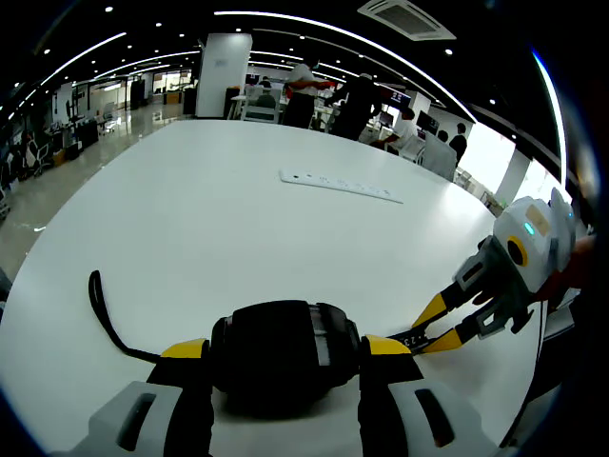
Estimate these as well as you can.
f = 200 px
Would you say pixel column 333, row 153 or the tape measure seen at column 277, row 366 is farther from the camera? pixel column 333, row 153
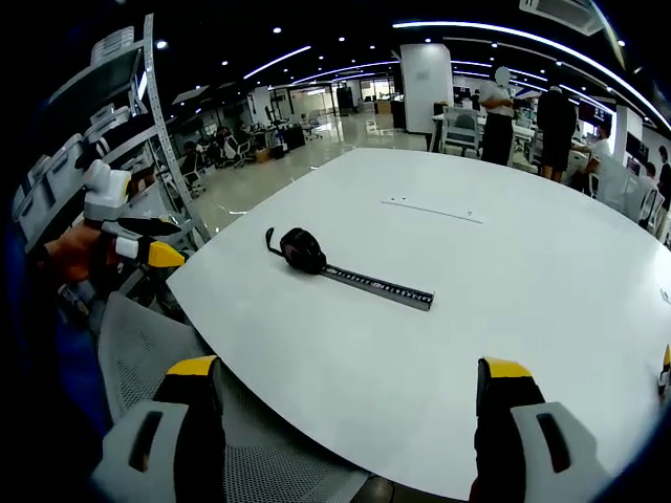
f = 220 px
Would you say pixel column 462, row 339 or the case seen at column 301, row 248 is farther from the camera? case seen at column 301, row 248
